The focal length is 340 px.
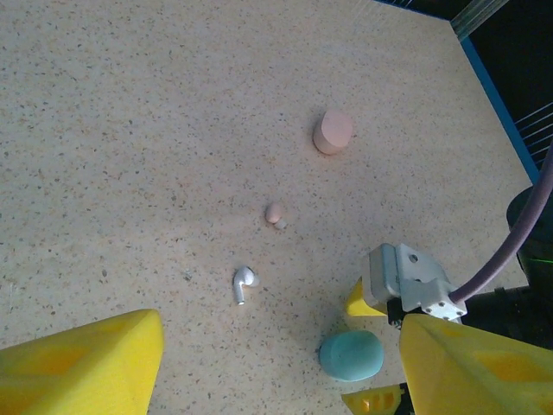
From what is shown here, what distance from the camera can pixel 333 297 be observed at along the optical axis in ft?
1.11

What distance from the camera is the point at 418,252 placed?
0.762ft

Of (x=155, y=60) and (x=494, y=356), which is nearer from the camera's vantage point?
(x=494, y=356)

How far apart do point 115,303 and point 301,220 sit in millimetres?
190

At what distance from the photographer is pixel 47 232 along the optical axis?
0.828ft

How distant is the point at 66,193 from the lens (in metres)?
0.27

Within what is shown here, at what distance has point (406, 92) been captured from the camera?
0.54 metres

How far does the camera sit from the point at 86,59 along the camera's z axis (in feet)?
1.04

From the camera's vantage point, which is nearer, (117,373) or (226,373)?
(117,373)

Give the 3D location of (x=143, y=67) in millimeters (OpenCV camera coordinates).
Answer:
(-136, -143, 342)

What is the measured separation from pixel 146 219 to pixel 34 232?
80mm

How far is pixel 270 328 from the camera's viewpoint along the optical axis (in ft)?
0.98

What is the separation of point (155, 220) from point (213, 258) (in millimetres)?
60

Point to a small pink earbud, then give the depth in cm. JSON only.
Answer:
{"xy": [275, 213], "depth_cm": 33.8}

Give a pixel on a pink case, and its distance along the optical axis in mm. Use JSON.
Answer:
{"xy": [333, 131], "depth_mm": 393}

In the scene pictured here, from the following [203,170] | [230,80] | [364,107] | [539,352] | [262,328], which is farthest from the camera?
[364,107]

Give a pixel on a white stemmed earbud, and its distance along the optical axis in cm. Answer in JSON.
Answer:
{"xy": [244, 282], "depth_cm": 29.6}

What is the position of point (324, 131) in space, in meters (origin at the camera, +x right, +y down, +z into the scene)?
(0.055, -0.086, 0.388)

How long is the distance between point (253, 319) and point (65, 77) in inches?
10.89

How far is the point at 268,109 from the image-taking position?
395 millimetres
